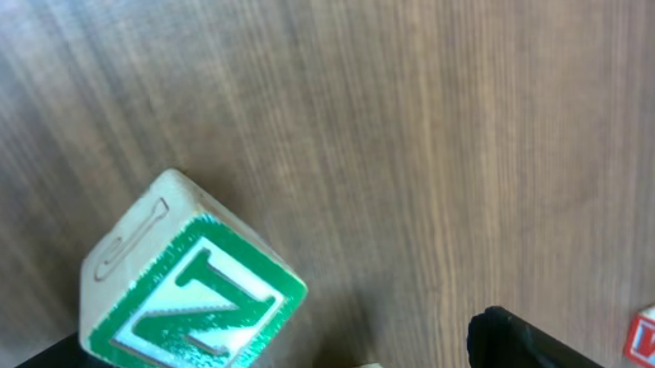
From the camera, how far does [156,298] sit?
64 millimetres

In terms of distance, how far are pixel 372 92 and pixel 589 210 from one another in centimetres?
13.6

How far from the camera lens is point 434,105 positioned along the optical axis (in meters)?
0.128

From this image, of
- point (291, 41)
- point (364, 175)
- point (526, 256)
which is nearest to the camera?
point (291, 41)

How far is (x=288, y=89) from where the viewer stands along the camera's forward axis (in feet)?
0.337

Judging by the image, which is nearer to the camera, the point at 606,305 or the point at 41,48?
the point at 41,48

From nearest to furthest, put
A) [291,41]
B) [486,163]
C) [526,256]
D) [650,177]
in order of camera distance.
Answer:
1. [291,41]
2. [486,163]
3. [526,256]
4. [650,177]

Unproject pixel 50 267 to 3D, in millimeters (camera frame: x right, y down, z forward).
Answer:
(-60, 18, 86)

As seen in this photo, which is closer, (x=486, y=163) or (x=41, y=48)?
(x=41, y=48)

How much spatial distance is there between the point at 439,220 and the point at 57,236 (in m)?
0.112

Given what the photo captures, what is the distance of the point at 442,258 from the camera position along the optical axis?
0.148 meters

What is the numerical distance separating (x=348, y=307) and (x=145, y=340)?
0.077 metres

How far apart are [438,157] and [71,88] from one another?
10.3 centimetres

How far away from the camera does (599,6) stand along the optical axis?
0.515 ft

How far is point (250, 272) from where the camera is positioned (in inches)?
2.77

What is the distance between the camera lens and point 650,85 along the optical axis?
19.0 centimetres

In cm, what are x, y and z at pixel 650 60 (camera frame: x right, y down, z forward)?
(14.2, -5.4, 18.4)

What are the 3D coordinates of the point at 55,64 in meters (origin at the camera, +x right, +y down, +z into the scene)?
(-0.053, -0.023, 0.077)

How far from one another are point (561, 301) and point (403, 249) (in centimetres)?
11.2

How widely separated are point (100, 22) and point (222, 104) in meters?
0.029

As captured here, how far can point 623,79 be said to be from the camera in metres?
0.178

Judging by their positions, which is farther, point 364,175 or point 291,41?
point 364,175

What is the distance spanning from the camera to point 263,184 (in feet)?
0.348
